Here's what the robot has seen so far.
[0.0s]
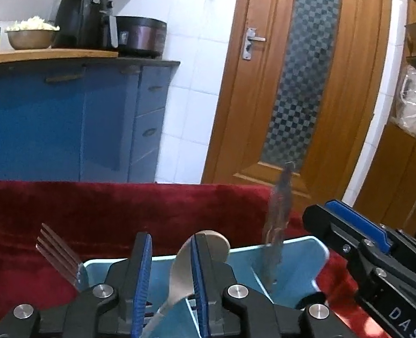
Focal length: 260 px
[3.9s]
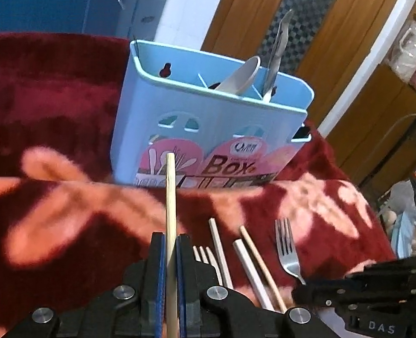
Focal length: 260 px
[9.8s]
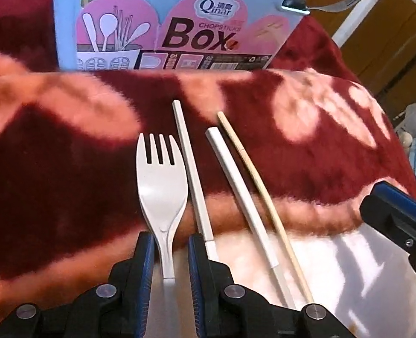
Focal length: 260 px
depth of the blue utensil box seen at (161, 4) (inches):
5.2
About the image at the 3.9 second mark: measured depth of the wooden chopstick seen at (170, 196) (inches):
5.2
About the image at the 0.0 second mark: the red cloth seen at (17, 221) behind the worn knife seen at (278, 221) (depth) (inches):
3.8
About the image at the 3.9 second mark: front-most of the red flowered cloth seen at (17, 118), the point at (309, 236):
red flowered cloth seen at (17, 118)
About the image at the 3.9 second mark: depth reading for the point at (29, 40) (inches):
12.5
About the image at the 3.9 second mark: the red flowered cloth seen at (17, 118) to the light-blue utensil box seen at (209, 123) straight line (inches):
7.7
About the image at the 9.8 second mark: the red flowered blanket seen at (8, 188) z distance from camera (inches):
4.2
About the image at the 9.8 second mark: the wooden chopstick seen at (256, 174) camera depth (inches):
6.2
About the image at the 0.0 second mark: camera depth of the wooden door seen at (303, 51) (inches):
49.3
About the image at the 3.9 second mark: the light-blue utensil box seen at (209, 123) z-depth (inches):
7.5
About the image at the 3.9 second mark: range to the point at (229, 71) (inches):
9.2
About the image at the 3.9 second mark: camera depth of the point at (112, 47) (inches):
15.2
